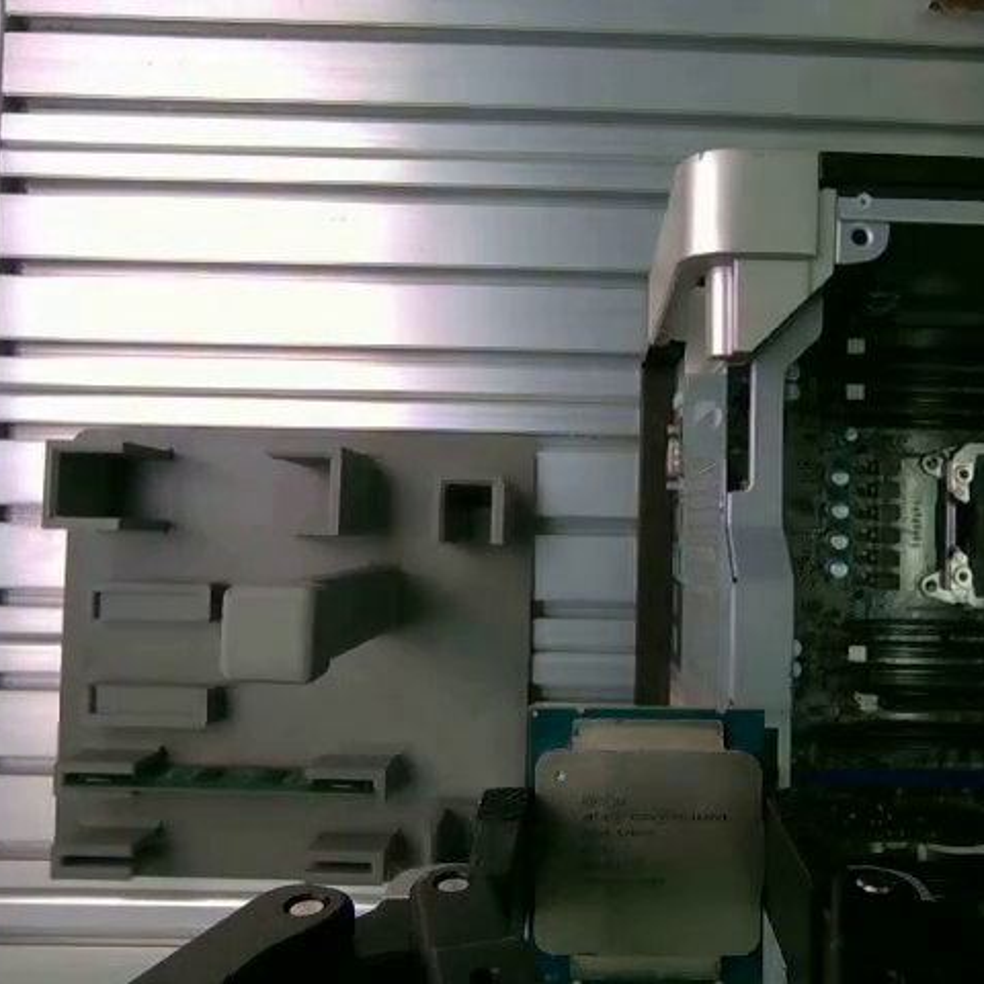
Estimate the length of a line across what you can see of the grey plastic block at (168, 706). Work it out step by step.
Physical size ≈ 6.0 cm
Edges: (88, 703), (223, 709)
Size in the image = √((223 − 88)² + (709 − 703)²) = 135 px
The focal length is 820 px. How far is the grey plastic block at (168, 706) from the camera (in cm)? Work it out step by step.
Distance = focal length × physical size / size in the image = 820 × 6.0 / 135 = 36.4 cm
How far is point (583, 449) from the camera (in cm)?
39.0
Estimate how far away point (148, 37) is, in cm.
39.4
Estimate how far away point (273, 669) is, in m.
0.241
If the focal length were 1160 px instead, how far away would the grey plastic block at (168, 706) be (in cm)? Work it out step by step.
Distance = focal length × physical size / size in the image = 1160 × 6.0 / 135 = 51.6 cm
